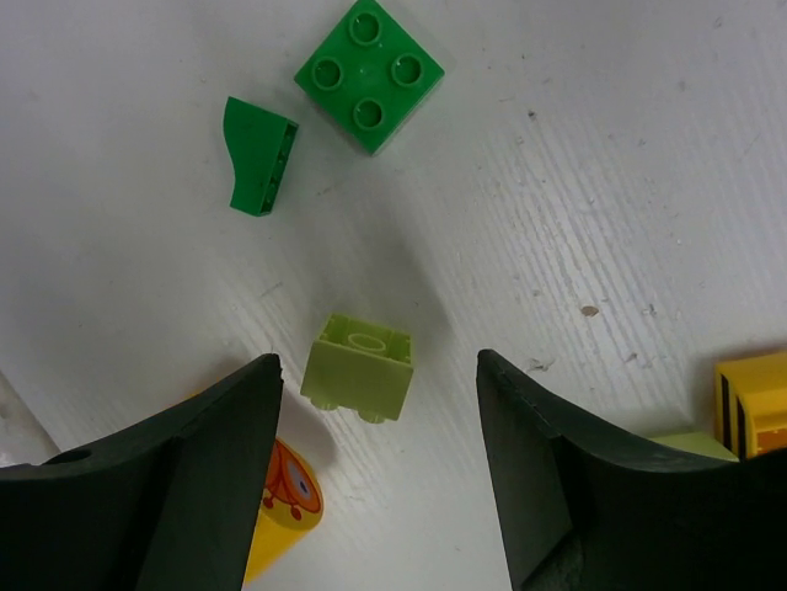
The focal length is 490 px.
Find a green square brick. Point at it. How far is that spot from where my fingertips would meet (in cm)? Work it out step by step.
Where the fingertips would meet: pixel (378, 362), depth ≈ 14.9 cm
Green square brick: pixel (370, 74), depth ≈ 13.7 cm
Ahead = object depth − fingertip depth = 13.7 − 14.9 = -1.2 cm
Right of the fingertips ≈ -0.2 cm
Down from the fingertips ≈ -8.3 cm
Straight-line distance = √(ahead² + right² + down²) = √((-1.2)² + (-0.2)² + (-8.3)²) = 8.4 cm
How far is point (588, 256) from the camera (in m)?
0.168
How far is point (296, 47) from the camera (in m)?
0.153
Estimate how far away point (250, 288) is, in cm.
17.3
